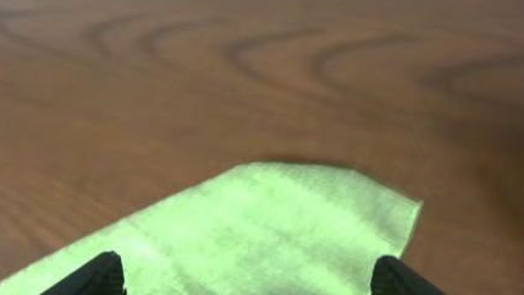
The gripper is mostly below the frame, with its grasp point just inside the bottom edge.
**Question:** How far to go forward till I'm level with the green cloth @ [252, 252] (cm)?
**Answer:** ~18.0 cm.

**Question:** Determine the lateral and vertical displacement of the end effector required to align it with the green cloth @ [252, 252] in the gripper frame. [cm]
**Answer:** Right: 0.5 cm, down: 14.2 cm.

